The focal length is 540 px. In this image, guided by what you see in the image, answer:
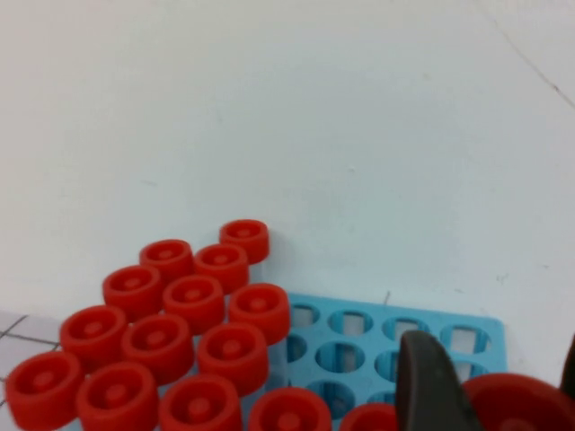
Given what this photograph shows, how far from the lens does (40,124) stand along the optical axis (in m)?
0.320

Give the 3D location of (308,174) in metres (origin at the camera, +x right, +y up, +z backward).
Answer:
(0.015, 0.026, -0.294)

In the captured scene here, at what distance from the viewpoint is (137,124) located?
1.001ft

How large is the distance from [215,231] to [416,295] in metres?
0.122

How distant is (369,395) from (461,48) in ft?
0.546

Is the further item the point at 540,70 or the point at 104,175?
the point at 104,175

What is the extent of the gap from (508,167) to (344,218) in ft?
0.283

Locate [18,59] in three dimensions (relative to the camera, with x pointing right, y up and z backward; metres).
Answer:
(-0.145, 0.090, -0.303)

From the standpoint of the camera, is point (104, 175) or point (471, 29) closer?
point (471, 29)

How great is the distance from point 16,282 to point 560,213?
1.129 ft

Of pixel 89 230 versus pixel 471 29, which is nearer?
pixel 471 29

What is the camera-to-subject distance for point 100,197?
33.2cm

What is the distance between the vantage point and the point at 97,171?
325 mm

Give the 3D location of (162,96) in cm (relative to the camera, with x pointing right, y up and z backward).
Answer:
(-6.4, 6.8, -29.5)

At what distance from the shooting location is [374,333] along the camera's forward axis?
291mm

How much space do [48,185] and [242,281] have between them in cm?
15.2

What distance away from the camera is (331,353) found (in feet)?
0.941

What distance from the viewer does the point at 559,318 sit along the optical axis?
11.49 inches

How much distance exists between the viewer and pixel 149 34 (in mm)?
282

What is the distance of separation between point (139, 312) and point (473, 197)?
174 mm

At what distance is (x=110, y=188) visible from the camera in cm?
32.8
